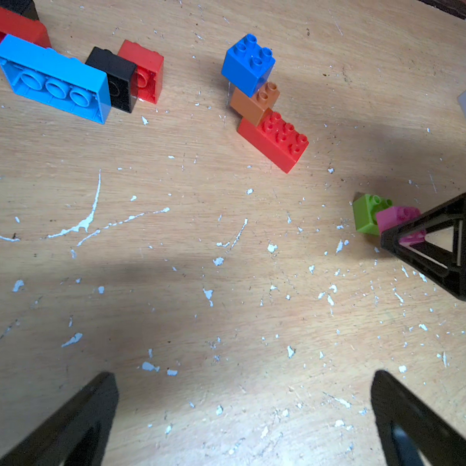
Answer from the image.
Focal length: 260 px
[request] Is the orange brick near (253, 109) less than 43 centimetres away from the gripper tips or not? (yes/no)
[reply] Yes
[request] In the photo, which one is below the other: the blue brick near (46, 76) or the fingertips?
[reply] The fingertips
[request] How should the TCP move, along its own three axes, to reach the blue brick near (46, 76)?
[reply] Left by 13.9 centimetres, then up by 9.9 centimetres, then forward by 15.5 centimetres
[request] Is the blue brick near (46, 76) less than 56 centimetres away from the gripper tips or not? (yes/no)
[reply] Yes
